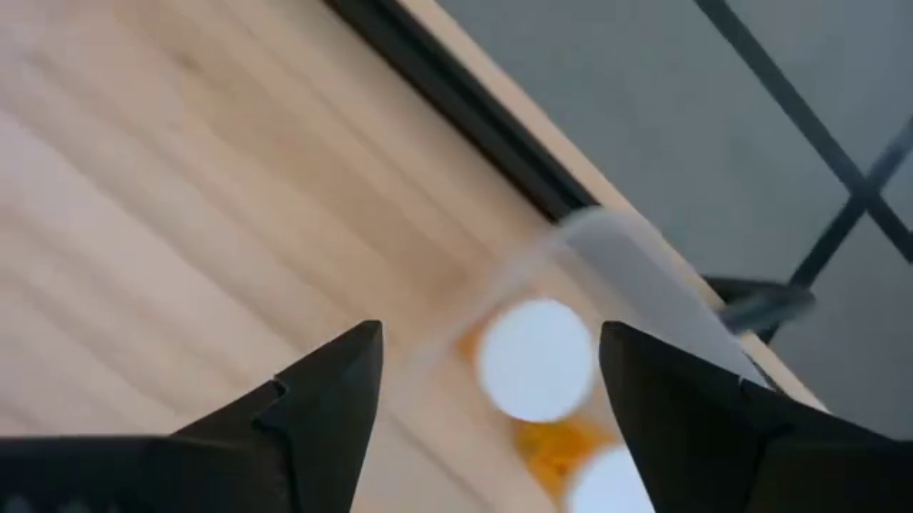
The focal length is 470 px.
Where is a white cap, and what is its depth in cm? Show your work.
Location: (537, 351)
Endpoints: (535, 299), (535, 421)
Apparent size = 421 - 299 = 122 px
Physical size ≈ 4.5 cm
Depth = focal length * physical size / apparent size = 470 * 4.5 / 122 = 17.3 cm
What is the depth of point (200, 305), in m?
0.212
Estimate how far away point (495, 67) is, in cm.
23.1
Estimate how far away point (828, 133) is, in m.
1.257
